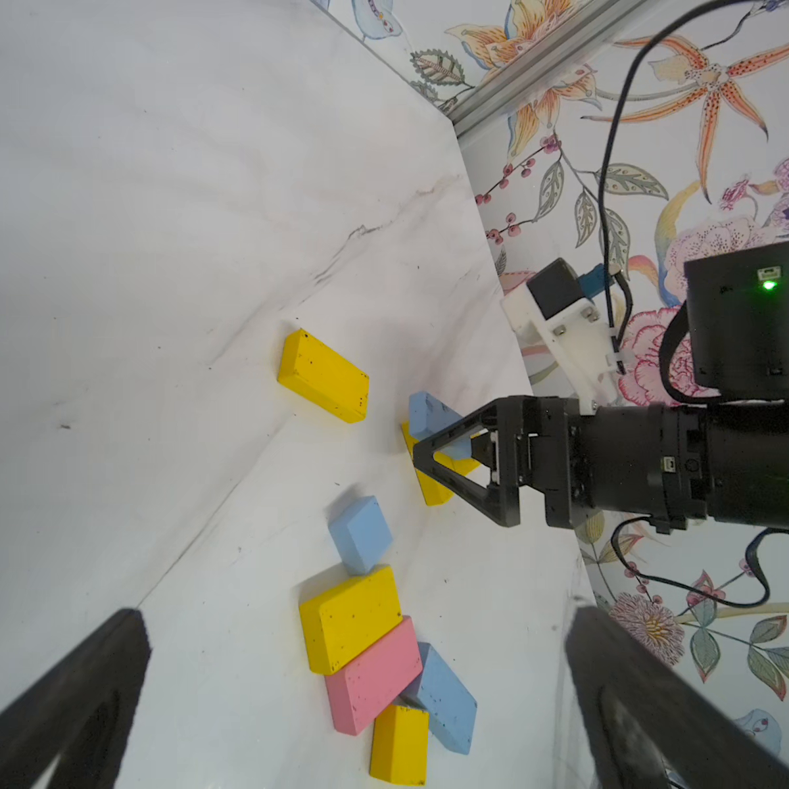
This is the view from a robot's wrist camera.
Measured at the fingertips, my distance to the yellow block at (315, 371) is 17.1 cm.
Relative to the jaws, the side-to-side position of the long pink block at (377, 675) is 0.8 cm right.
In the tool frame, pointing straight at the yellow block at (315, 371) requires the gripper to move down.
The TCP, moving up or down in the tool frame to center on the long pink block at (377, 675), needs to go 13.9 cm down.
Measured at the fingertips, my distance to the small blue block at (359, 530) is 15.5 cm.
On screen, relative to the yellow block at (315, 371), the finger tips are lower.
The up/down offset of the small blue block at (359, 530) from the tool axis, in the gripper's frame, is 9.2 cm down.
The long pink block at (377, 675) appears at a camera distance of 22.7 cm.
